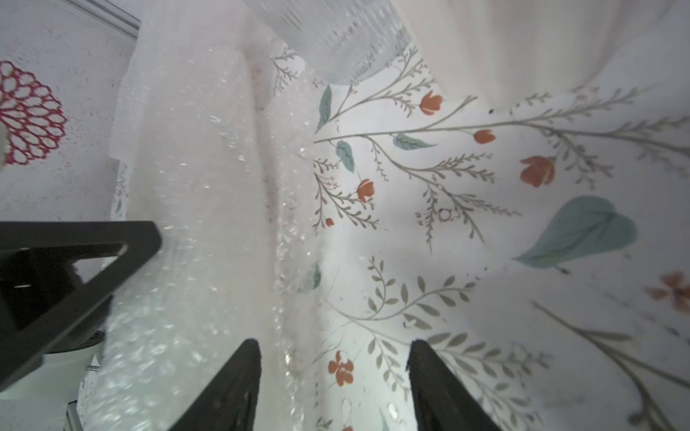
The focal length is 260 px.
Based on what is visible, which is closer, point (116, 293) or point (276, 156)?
point (116, 293)

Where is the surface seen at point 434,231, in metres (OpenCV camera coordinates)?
(0.042, 0.007, 0.125)

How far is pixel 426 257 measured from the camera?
0.126m

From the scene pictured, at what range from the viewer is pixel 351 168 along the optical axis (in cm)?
15.7

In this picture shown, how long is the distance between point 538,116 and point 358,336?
126mm

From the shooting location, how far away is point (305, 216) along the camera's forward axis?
175mm

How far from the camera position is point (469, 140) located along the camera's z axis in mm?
120

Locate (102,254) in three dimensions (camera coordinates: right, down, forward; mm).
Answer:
(-119, 18, 121)

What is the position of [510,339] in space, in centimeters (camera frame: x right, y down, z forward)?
(6.4, 4.5, 10.4)

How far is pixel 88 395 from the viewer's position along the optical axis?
424 mm

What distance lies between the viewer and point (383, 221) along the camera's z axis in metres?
0.141

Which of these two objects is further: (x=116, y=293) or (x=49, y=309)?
(x=116, y=293)

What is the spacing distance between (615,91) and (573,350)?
3.38 inches

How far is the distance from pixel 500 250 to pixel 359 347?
84 millimetres

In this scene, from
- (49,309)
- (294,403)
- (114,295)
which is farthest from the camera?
(294,403)

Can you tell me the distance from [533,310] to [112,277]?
0.182m

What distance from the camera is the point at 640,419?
84mm

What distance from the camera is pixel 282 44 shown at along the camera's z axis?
21.3 cm

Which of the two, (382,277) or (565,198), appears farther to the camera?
(382,277)

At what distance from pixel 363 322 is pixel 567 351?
8.3 centimetres

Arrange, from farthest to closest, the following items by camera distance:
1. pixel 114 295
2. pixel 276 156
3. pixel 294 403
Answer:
pixel 276 156
pixel 294 403
pixel 114 295

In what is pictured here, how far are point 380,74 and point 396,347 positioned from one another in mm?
141

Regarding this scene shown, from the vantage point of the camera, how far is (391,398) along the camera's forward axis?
0.128 meters
